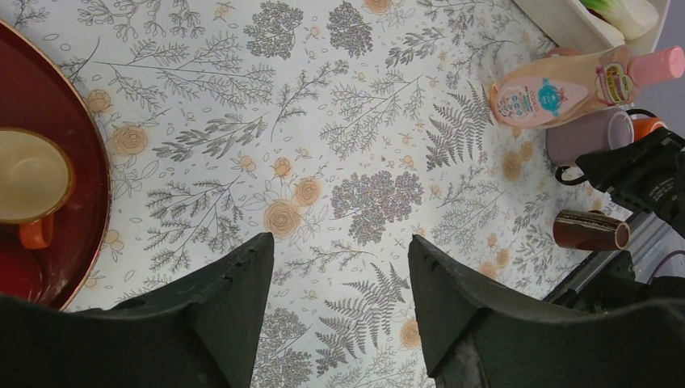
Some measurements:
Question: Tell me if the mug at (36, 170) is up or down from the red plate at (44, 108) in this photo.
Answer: down

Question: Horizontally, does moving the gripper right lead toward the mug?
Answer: no

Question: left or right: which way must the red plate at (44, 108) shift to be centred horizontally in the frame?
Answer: right

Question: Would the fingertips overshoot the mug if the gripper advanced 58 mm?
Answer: no

